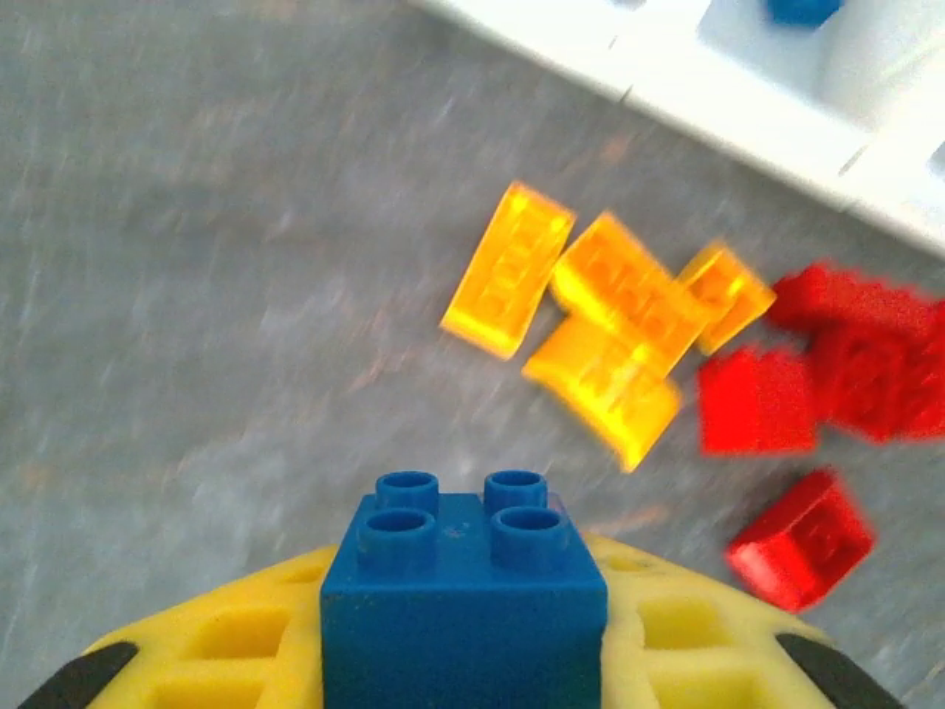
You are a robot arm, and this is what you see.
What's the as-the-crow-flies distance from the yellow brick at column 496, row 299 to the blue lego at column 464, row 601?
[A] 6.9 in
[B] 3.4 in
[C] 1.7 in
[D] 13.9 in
[A] 6.9 in

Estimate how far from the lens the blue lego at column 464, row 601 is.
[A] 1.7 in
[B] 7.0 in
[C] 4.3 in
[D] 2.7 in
[D] 2.7 in

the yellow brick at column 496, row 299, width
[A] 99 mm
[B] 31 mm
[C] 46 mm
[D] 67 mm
[B] 31 mm

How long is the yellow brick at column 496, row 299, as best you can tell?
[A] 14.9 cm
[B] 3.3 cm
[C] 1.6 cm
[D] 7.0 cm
[D] 7.0 cm

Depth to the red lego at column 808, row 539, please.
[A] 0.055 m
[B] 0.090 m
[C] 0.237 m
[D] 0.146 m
[C] 0.237 m

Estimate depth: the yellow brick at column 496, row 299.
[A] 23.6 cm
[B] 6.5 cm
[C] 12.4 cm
[A] 23.6 cm

